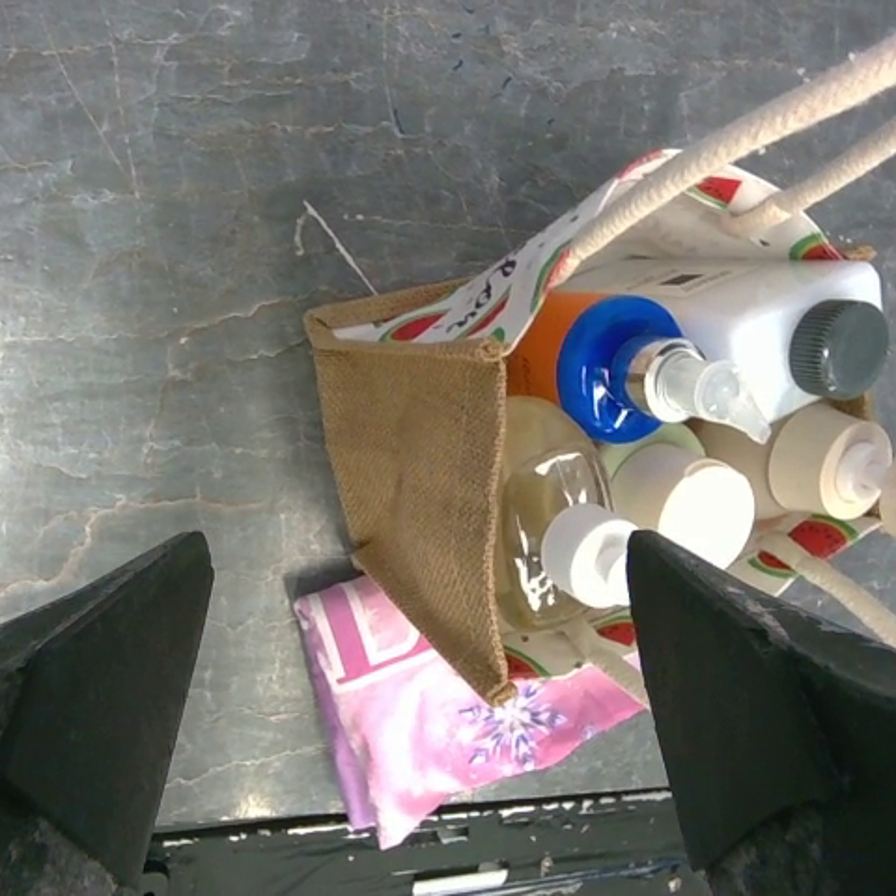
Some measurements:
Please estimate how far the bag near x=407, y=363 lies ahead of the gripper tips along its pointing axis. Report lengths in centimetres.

The bag near x=407, y=363 is 12.1 cm ahead.

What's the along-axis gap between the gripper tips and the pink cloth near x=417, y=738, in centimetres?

Something like 4.5 cm.

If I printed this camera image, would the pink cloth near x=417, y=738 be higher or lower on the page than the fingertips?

The pink cloth near x=417, y=738 is lower in the camera image.

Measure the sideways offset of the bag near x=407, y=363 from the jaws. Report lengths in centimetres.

Estimate: 0.4 cm to the left.

